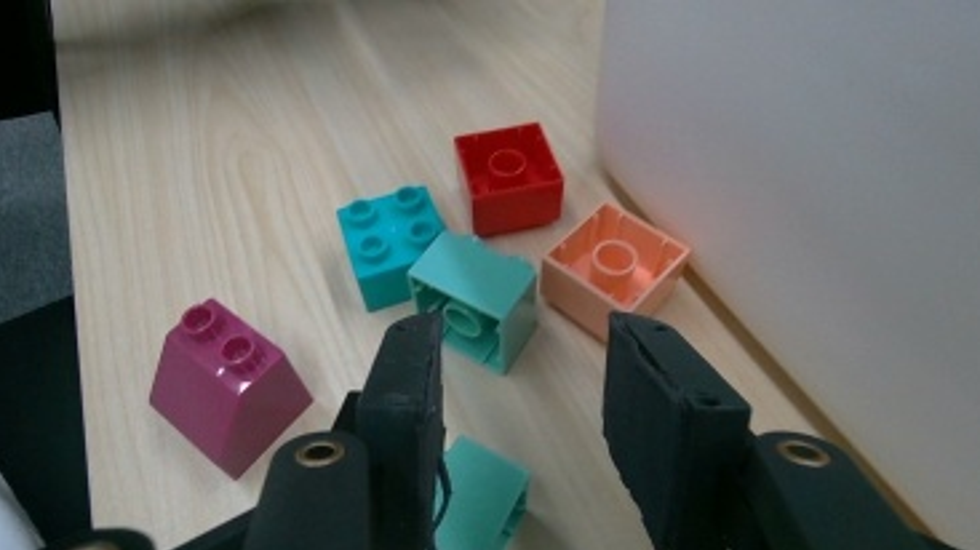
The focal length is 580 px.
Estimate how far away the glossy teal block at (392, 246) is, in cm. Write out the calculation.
Real size ≈ 2.9 cm
Endpoints: (350, 260), (439, 231)
Apparent size = √((439 - 350)² + (260 - 231)²) = 94 px
Depth = focal length × real size / apparent size = 580 × 2.9 / 94 = 17.9 cm
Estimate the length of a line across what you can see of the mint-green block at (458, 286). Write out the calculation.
Real size ≈ 4.0 cm
Endpoints: (417, 262), (532, 329)
Apparent size = √((532 - 417)² + (329 - 262)²) = 133 px
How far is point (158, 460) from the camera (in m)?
0.166
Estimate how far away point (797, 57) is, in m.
0.115
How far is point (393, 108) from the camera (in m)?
0.252
